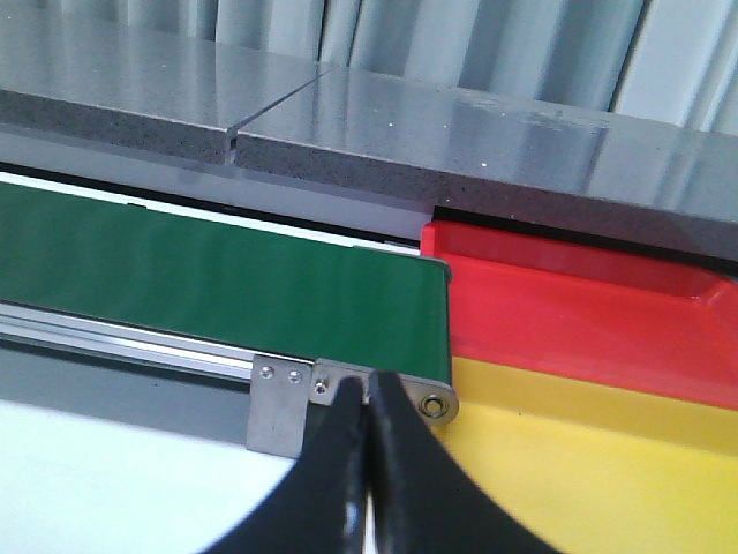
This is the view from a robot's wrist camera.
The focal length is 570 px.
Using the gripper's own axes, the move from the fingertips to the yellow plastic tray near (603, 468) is 14.7 cm right, 17.8 cm down and 19.8 cm forward.
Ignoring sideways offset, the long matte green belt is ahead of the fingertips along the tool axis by 25.0 cm.
